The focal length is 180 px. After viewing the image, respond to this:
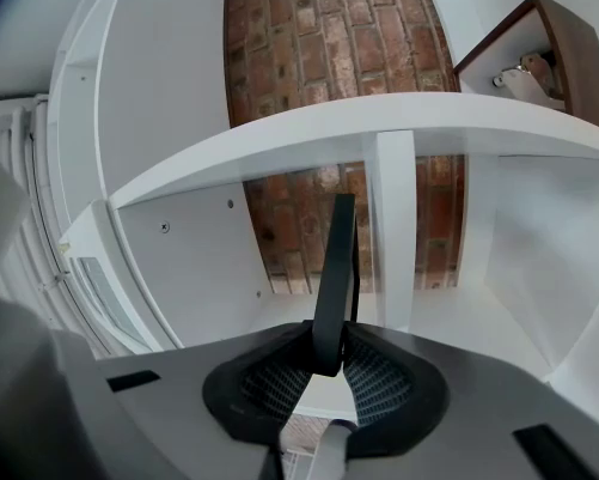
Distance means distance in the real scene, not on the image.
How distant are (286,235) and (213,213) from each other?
0.203 m

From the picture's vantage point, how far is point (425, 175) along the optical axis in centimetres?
29.7

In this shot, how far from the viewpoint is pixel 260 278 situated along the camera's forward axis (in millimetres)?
380

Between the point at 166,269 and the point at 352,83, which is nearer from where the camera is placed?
the point at 166,269

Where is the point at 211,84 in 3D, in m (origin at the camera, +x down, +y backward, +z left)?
(-0.283, -0.260, 0.176)

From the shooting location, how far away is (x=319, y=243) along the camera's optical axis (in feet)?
1.403

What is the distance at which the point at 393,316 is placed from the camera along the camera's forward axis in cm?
8.8

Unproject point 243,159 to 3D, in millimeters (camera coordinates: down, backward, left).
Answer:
(-42, -90, 30)

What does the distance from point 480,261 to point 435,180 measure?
0.188 m

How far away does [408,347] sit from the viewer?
6.2cm

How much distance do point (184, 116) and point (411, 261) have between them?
33.8cm

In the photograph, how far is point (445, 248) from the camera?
13.19 inches

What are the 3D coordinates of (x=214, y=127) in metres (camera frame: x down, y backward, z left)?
(-0.199, -0.285, 0.159)

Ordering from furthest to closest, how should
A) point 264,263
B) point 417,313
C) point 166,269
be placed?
point 264,263 > point 417,313 > point 166,269

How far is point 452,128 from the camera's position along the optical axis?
5.0 centimetres

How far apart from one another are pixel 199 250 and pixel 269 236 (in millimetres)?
228

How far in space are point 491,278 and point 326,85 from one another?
0.507m

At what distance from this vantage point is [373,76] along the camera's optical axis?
10.09 inches

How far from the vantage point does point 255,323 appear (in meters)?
0.337

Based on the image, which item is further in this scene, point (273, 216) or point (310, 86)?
point (273, 216)

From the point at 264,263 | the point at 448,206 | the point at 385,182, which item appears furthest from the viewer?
the point at 264,263

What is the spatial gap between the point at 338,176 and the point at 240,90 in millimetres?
313

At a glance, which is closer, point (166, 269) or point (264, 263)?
point (166, 269)
